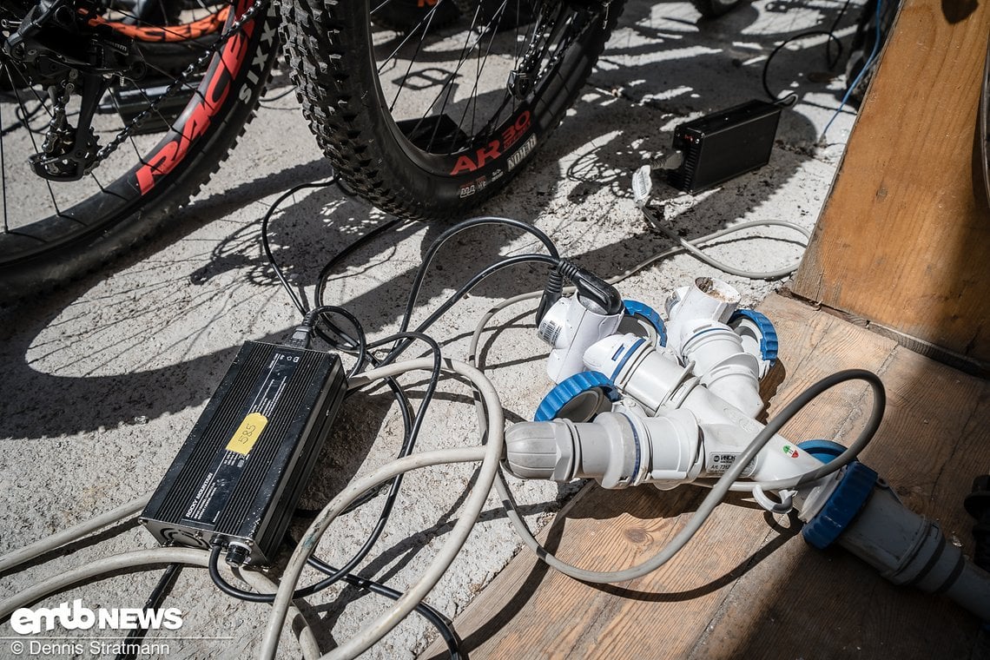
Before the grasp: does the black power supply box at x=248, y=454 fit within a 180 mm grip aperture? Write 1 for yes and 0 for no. 1
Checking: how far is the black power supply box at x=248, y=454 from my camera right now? Approx. 51.9 cm.
